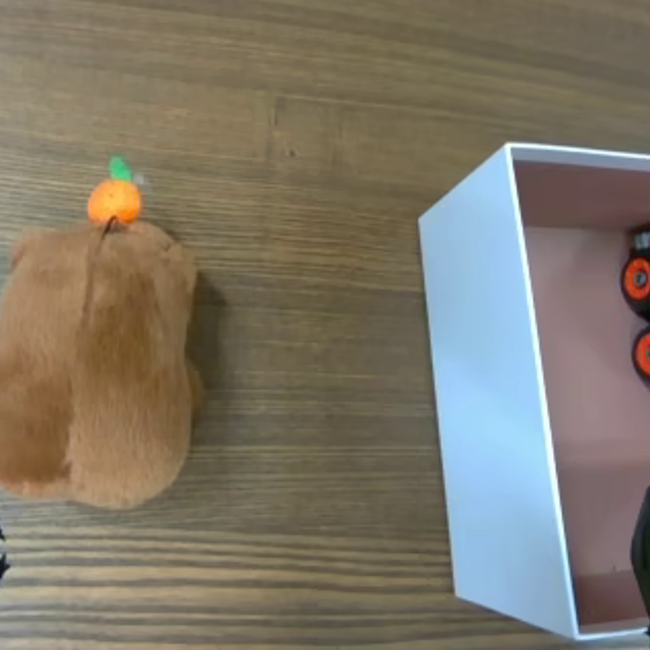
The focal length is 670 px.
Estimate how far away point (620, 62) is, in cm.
43.7
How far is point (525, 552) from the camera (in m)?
0.256
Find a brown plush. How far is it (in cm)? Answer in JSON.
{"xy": [87, 392], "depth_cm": 21.3}
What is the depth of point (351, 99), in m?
0.373
